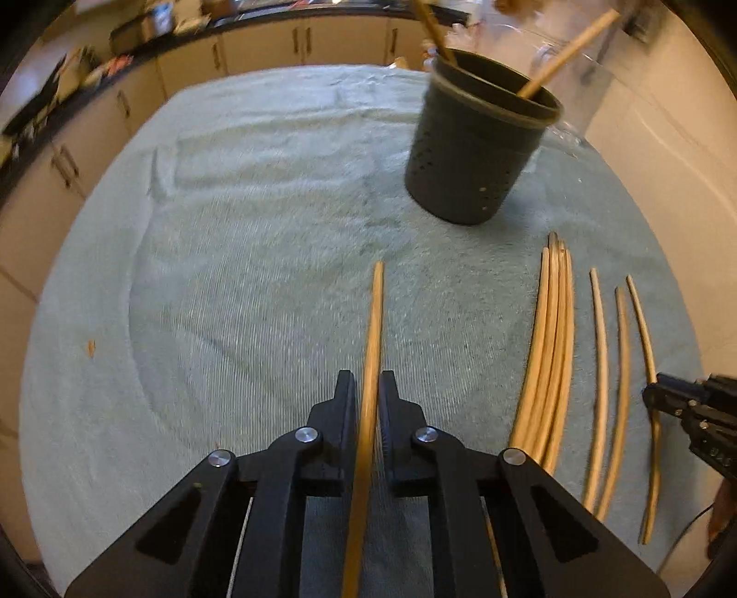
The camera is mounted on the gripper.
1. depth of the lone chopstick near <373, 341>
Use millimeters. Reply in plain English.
From the viewpoint of this photo, the lone chopstick near <373, 341> is 130 millimeters away.
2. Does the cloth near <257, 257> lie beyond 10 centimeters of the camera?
yes
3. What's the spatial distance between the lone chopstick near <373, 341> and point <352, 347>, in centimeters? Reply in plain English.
The segment joining the lone chopstick near <373, 341> and point <352, 347> has a length of 1.0 centimeters.
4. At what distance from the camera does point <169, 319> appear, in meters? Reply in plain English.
Relative to the camera, point <169, 319> sits at a depth of 0.127 meters.
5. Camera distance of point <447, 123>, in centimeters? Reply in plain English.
The estimated depth of point <447, 123> from the camera is 12.4 centimeters.
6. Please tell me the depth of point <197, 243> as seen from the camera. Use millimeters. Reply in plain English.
Measured from the camera, point <197, 243> is 149 millimeters away.
